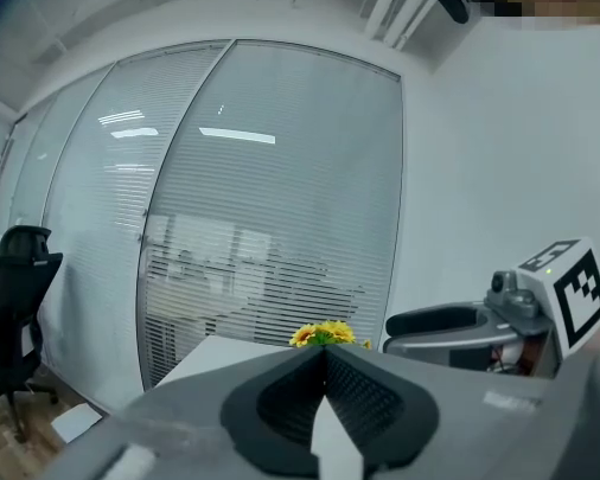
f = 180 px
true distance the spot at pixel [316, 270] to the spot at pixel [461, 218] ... 23.8 inches
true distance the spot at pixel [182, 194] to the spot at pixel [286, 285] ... 22.1 inches
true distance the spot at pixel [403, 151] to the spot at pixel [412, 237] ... 16.9 inches
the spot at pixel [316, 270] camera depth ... 26.4 inches
